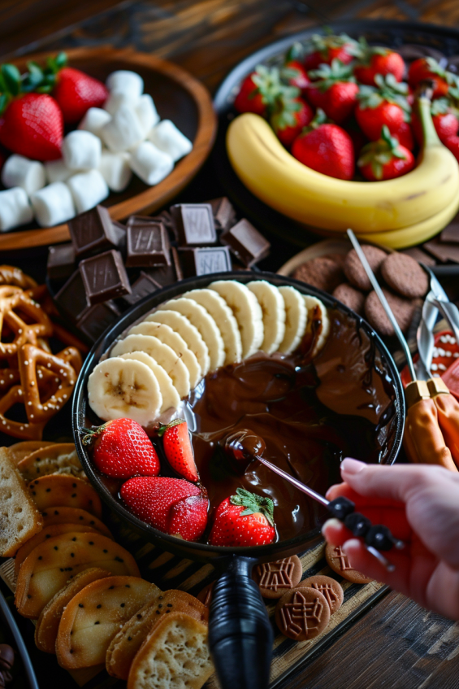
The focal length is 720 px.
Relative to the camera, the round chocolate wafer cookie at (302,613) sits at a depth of 12.4 inches.
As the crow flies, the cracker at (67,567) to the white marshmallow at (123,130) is 10.4 inches.
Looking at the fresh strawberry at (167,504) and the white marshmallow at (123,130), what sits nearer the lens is the fresh strawberry.
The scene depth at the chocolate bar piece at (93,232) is 15.4 inches.
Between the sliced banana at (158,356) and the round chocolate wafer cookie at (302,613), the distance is 5.2 inches.
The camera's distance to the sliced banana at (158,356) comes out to 13.6 inches.
